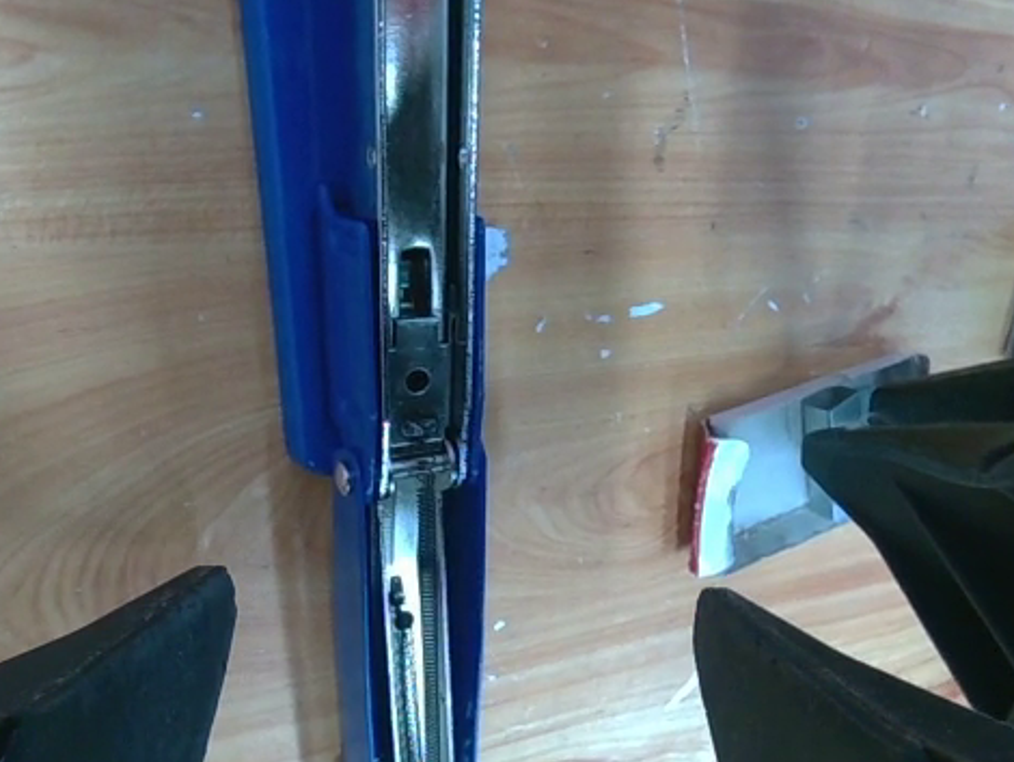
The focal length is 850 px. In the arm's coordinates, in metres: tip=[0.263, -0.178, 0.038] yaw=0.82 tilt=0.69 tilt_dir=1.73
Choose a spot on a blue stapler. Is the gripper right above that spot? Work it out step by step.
Blue stapler: at (361, 57)
Where the gripper would land: (438, 579)
Gap right in the picture: about -0.015 m
Gap up in the picture: about 0.085 m
Picture right, in the arm's axes = (cos(yaw), sin(yaw)) = (cos(0.82), sin(0.82)) = (0.682, 0.731)
Picture up, in the arm's axes = (-sin(yaw), cos(yaw)) = (-0.731, 0.682)
Move = gap right * picture right + gap up * picture up = -0.015 * (0.682, 0.731) + 0.085 * (-0.731, 0.682) = (-0.072, 0.047) m
Target = tip + move = (0.263, -0.178) + (-0.072, 0.047) = (0.191, -0.131) m
Length of the move = sqrt((-0.072)^2 + 0.047^2) = 0.086 m
Lined up (within 0.02 m)? 0.086 >= 0.02, so no
